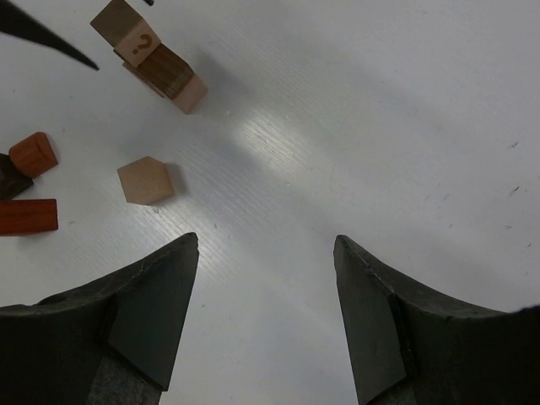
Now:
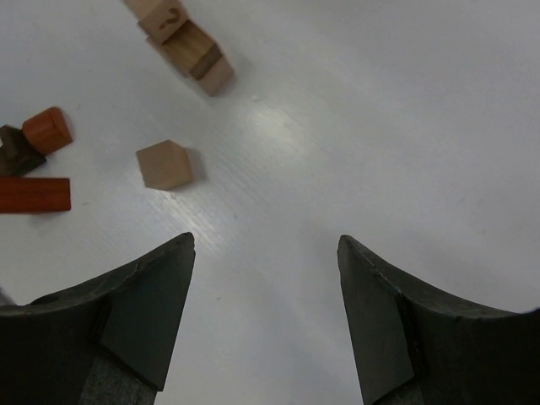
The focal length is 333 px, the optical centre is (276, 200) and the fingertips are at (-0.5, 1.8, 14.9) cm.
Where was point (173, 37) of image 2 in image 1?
[146, 61]
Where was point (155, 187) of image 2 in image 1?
[137, 202]
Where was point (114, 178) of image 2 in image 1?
[98, 196]
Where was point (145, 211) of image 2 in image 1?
[129, 226]
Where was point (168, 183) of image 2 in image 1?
[150, 198]
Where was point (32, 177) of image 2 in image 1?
[20, 200]
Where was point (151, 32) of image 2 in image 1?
[125, 57]
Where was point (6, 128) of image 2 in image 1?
out of view
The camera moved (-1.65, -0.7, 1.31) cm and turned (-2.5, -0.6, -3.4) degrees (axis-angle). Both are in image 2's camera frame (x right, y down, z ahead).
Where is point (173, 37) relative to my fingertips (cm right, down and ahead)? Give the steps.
In image 1: (146, 61)
Lens distortion: small
With the camera's turn undone = (146, 61) rotated by (2.5, 0.6, 3.4) degrees = (156, 37)
Disparity in x = 156 - 173 = -17 px
Pixels from centre = 156 - 276 = -120 px
Depth = (focal length · move right - pixels from centre · move ahead) / disparity = (333 · (-1.65) - (-120) · 1.31) / (-17) = (-549.45 - (-157.2)) / (-17) = -392.25 / (-17) = 23.1 cm
Right of the camera ≈ -7.3 cm
Down from the camera ≈ -11.4 cm
From the fingertips = (right, down, depth) - fingertips = (-7.3, -11.4, 23.1) - (-0.5, 1.8, 14.9) = (-6.8, -13.2, 8.2) cm
Between the fingers? no
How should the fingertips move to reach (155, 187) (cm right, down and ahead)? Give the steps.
In image 1: (137, 202)
Lens distortion: small
With the camera's turn undone = (137, 202) rotated by (2.5, 0.6, 3.4) degrees = (141, 179)
Disparity in x = 141 - 155 = -14 px
Pixels from centre = 141 - 276 = -135 px
Depth = (focal length · move right - pixels from centre · move ahead) / disparity = (333 · (-1.65) - (-135) · 1.31) / (-14) = (-549.45 - (-176.85)) / (-14) = -372.6 / (-14) = 26.6 cm
Right of the camera = (x - centre x) · depth / focal length = (155 - 276) · 26.6 / 333 = -9.7 cm
Down from the camera = (y - centre y) · depth / focal length = (187 - 200) · 26.6 / 333 = -1.0 cm
From the fingertips = (right, down, depth) - fingertips = (-9.7, -1.0, 26.6) - (-0.5, 1.8, 14.9) = (-9.2, -2.8, 11.7) cm
Between the fingers? no
